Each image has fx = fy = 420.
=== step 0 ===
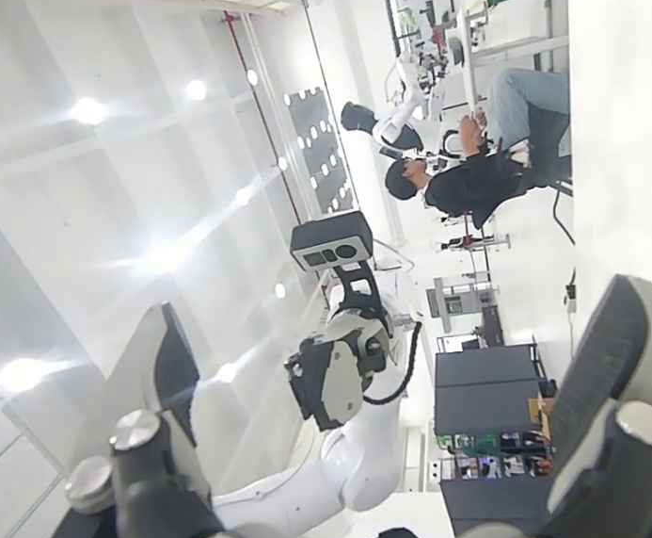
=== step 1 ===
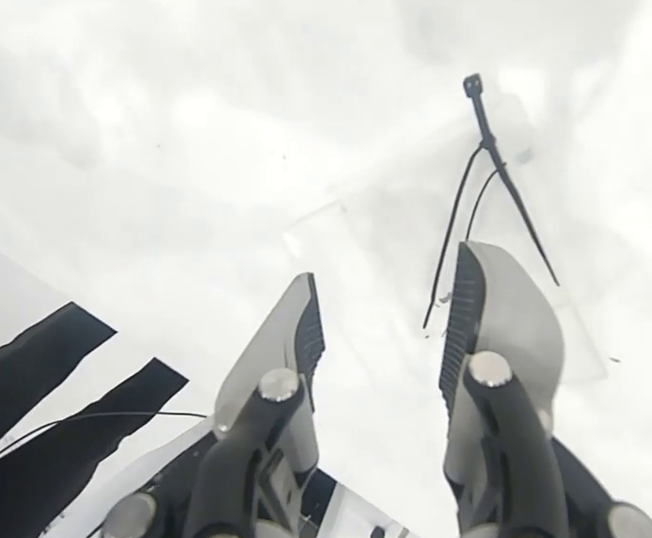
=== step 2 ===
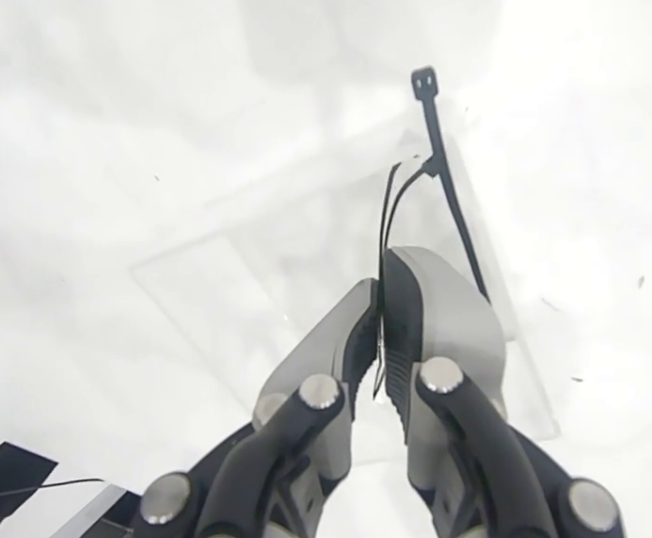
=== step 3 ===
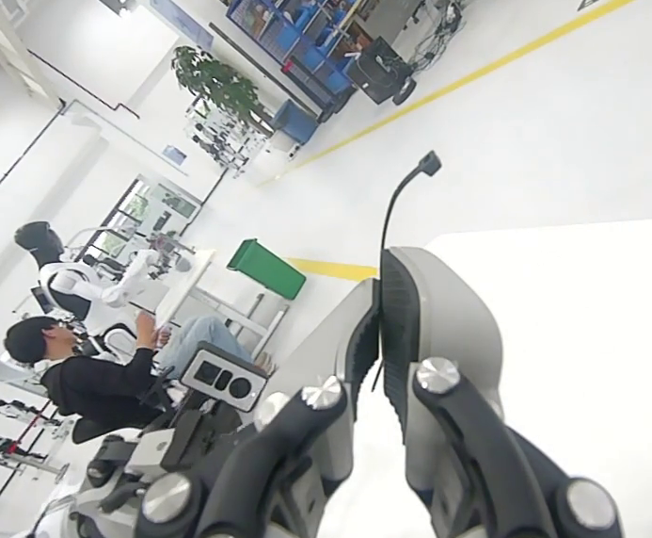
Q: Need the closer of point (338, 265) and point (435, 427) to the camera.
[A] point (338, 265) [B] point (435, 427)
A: B
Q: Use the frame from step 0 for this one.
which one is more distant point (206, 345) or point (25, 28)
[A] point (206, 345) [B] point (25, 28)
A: A
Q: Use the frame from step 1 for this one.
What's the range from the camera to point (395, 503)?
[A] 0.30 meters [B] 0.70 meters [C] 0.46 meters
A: A
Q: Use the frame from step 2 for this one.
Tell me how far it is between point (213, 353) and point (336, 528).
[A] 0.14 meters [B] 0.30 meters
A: A
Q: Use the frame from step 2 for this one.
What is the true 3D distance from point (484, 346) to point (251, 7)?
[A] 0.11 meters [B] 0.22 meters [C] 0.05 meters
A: A
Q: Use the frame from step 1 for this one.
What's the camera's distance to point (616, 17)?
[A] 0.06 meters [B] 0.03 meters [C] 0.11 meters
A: C
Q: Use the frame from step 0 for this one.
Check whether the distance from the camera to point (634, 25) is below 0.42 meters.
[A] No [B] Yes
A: B
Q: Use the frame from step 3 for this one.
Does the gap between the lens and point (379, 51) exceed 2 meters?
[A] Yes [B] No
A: A
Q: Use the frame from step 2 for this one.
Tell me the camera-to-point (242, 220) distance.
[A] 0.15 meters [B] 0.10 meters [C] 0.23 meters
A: A
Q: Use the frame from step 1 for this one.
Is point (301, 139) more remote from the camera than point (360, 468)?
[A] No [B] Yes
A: A
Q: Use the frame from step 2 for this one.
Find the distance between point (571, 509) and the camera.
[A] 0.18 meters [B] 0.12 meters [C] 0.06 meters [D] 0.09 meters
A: C
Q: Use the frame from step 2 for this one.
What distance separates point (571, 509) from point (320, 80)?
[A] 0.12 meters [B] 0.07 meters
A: A
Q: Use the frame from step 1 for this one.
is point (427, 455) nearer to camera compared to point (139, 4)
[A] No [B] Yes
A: A
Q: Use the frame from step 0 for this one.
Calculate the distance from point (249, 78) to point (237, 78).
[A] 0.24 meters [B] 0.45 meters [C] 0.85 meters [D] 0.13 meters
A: A
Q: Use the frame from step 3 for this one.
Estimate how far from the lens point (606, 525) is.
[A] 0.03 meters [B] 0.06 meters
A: B
